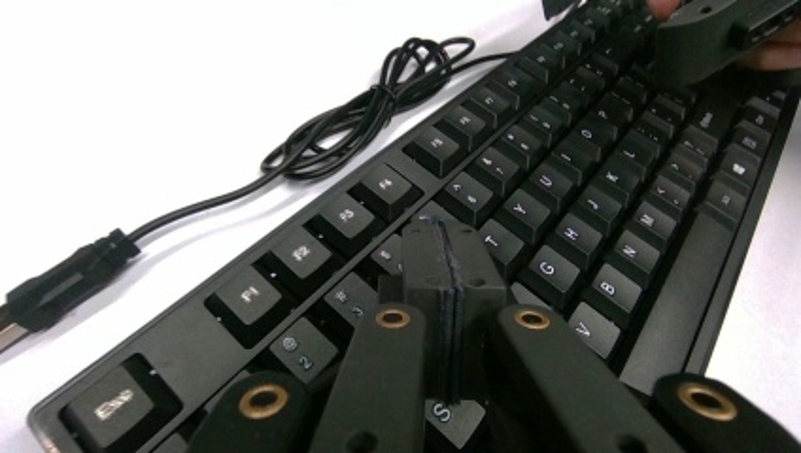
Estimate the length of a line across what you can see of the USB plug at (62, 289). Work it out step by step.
Actual size ≈ 1.3 cm
Endpoints: (51, 270), (73, 307)
Size in the image = √((73 − 51)² + (307 − 270)²) = 43 px
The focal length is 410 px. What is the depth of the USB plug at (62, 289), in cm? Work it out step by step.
Depth = focal length × actual size ÷ size in the image = 410 × 1.3 ÷ 43 = 12.4 cm
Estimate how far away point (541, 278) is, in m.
0.130
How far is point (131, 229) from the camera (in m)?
0.143
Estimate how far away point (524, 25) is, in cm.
25.6
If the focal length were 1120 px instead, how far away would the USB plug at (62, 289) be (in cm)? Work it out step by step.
Depth = focal length × actual size ÷ size in the image = 1120 × 1.3 ÷ 43 = 33.9 cm
